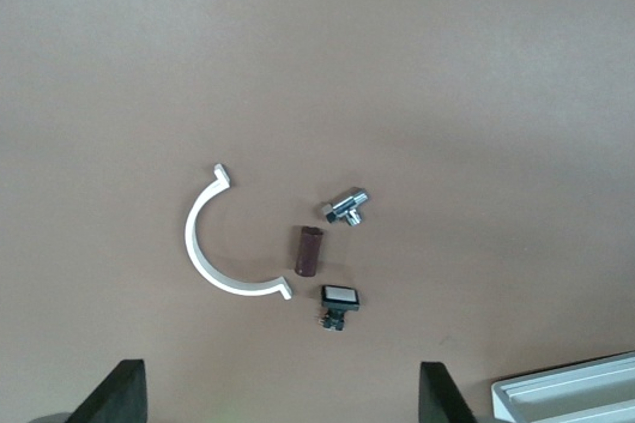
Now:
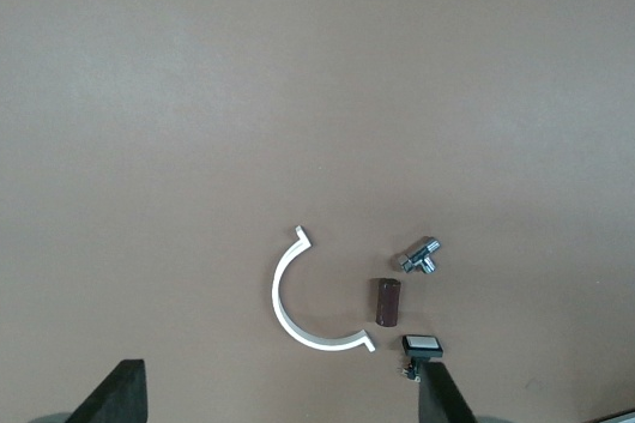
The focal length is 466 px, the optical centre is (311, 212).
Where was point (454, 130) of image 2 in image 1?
[397, 73]
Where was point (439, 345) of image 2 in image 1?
[357, 298]
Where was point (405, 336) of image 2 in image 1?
[324, 286]
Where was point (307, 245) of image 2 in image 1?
[225, 185]
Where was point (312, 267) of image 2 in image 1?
[231, 209]
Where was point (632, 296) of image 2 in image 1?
[557, 265]
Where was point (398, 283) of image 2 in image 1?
[320, 233]
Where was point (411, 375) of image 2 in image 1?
[326, 325]
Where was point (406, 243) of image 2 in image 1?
[334, 192]
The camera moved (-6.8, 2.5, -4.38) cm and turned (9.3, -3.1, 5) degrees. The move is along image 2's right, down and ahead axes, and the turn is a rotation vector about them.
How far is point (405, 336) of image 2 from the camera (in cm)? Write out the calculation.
Match in image 1: (324, 286)
Lens distortion: small
Corrected for the turn = (324, 286) rotated by (-9.3, 3.1, -5) degrees = (360, 364)
Shift in x = 360 - 405 = -45 px
Pixels from centre = 360 - 311 = 49 px
Depth = (focal length × move right - pixels from centre × move ahead) / shift = (466 × (-6.8) - 49 × (-4.38)) / (-45) = (-3168.8 - (-214.62)) / (-45) = -2954.18 / (-45) = 65.6 cm
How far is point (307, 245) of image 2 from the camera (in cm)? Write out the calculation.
Match in image 1: (225, 185)
Lens distortion: small
Corrected for the turn = (225, 185) rotated by (-9.3, 3.1, -5) degrees = (252, 267)
Shift in x = 252 - 307 = -55 px
Pixels from centre = 252 - 311 = -59 px
Depth = (focal length × move right - pixels from centre × move ahead) / shift = (466 × (-6.8) - (-59) × (-4.38)) / (-55) = (-3168.8 - 258.42) / (-55) = -3427.22 / (-55) = 62.3 cm
